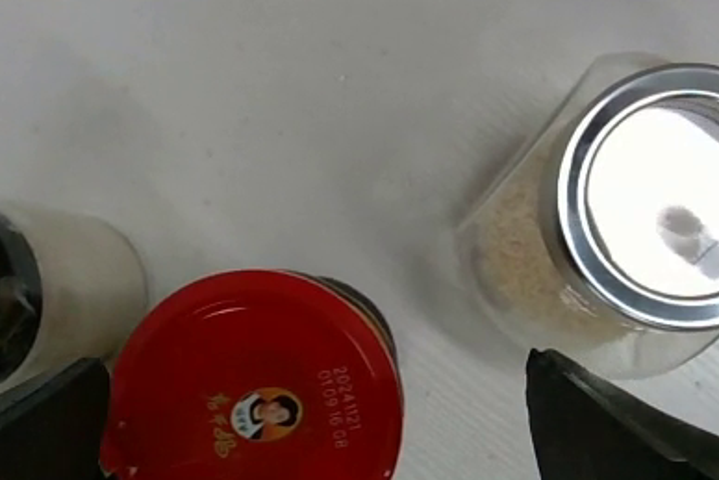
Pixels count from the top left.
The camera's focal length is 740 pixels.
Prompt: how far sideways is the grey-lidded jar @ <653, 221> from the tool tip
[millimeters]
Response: 85 millimetres right.

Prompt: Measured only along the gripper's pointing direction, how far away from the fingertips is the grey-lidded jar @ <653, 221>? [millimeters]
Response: 48 millimetres.

